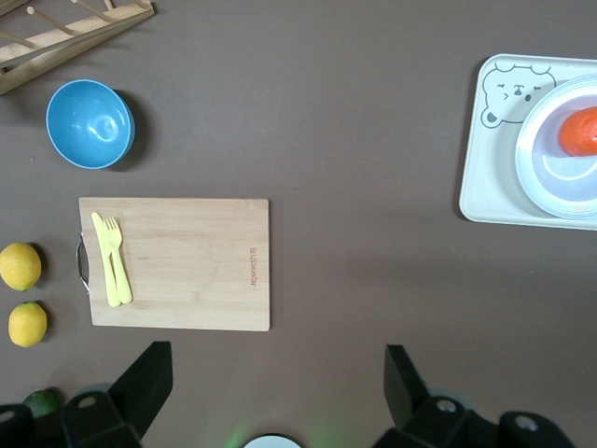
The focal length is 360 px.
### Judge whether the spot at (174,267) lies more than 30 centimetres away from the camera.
yep

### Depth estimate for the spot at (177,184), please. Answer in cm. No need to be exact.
It's about 62 centimetres away.

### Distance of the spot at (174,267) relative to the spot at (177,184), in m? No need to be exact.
I'd say 0.15 metres.

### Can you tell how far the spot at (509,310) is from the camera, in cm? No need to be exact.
About 64 centimetres.

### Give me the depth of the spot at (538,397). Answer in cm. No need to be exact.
The depth is 67 centimetres.

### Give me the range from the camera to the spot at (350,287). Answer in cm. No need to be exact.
Roughly 64 centimetres.

